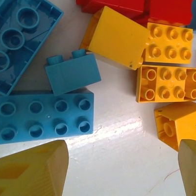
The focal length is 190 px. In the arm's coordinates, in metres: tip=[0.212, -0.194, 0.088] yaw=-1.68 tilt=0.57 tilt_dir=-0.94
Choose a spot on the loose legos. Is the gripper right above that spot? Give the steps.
Loose legos: pixel (166, 83)
Going straight down, the gripper lands at: (91, 120)
Offset right in the picture ~ 0.067 m
Offset up in the picture ~ 0.023 m
Picture right, in the arm's axes = (cos(yaw), sin(yaw)) = (cos(-1.68), sin(-1.68)) = (-0.109, -0.994)
Picture up, in the arm's axes = (-sin(yaw), cos(yaw)) = (0.994, -0.109)
Move = offset right * picture right + offset up * picture up = 0.067 * (-0.109, -0.994) + 0.023 * (0.994, -0.109) = (0.016, -0.069) m
New position = tip + move = (0.212, -0.194) + (0.016, -0.069) = (0.228, -0.263) m
Length of the move = sqrt(0.016**2 + (-0.069)**2) = 0.071 m
Lined up (within 0.02 m)? 0.071 >= 0.02, so no
